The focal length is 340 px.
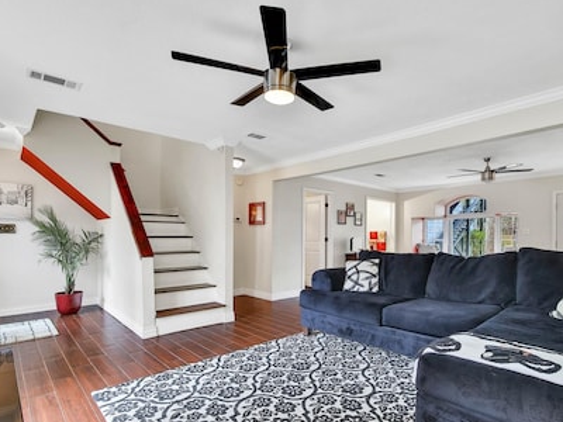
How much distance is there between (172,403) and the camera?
225 cm

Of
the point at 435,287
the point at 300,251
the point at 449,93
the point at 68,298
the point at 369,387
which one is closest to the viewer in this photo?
the point at 369,387

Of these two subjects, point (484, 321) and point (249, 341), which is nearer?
point (484, 321)

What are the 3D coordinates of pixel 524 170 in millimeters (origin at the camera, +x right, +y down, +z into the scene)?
(4150, -666, 5457)

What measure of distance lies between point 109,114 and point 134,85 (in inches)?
33.7

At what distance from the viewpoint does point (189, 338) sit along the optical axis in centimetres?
366

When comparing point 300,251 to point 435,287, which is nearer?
point 435,287

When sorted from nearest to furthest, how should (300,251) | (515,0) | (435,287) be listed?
(515,0) < (435,287) < (300,251)

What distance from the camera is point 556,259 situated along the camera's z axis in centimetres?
264

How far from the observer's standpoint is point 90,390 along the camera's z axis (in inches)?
99.3

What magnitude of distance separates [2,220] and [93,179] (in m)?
1.29

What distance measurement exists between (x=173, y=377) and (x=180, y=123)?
2.53 m

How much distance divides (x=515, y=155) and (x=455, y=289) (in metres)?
2.89

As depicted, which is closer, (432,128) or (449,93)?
(449,93)

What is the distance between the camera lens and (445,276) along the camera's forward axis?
3.25 metres

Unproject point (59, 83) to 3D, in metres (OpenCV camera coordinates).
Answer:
(-1.70, -0.98, 2.97)

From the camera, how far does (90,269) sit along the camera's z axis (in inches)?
213

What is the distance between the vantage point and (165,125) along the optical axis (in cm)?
396

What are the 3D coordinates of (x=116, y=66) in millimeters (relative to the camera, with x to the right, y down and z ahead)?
(-1137, -998, 2640)

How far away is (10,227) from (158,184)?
88.7 inches

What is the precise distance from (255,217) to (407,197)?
4321 millimetres

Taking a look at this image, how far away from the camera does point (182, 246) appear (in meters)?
5.19

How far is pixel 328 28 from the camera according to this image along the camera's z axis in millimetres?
2010
